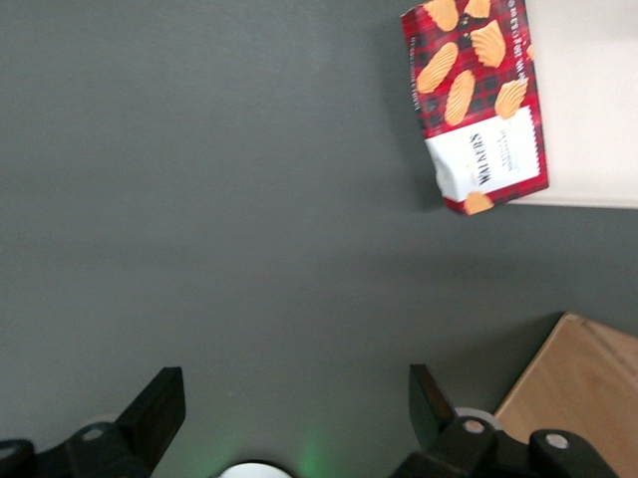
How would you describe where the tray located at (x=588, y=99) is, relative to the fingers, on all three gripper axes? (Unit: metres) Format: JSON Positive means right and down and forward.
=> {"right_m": 0.296, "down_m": -0.163, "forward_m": 0.271}
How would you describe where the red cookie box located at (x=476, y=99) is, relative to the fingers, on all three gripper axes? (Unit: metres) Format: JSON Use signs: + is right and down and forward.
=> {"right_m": 0.166, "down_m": -0.158, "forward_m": 0.246}
